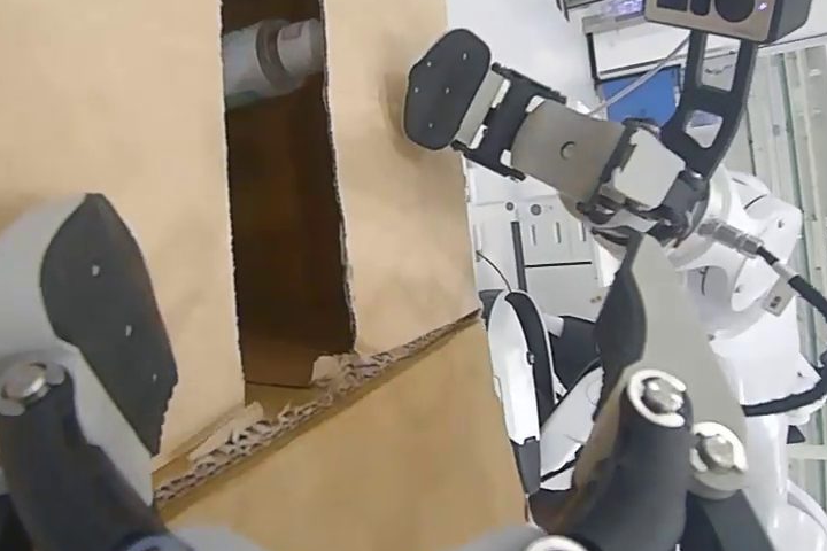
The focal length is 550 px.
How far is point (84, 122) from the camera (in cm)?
12.4
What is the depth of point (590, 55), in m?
6.198
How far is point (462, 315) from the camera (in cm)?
31.7
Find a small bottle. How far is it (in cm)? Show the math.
Location: (269, 56)
Edge pixels: (261, 20), (282, 95)
Span in pixels = sqrt((282 - 261)**2 + (95 - 20)**2) = 78 px
True span ~ 3.9 cm
Depth = focal length * true span / span in pixels = 550 * 3.9 / 78 = 27.5 cm
